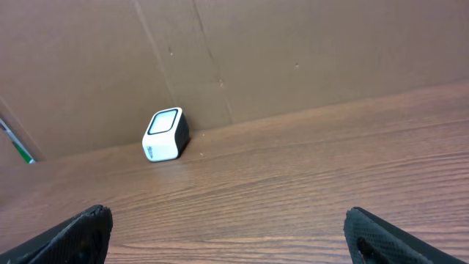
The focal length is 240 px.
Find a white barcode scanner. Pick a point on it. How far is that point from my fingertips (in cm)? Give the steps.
Where the fingertips would meet: pixel (231, 218), depth ≈ 9.5 cm
White barcode scanner: pixel (165, 140), depth ≈ 55.5 cm
Ahead = object depth − fingertip depth = 55.5 − 9.5 = 46.0 cm
Right of the fingertips ≈ -15.6 cm
Down from the fingertips ≈ -1.3 cm
Distance = √(ahead² + right² + down²) = √(46.0² + (-15.6)² + (-1.3)²) = 48.6 cm
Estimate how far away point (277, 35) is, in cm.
54.2
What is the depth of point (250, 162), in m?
0.469
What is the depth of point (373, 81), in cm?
54.9
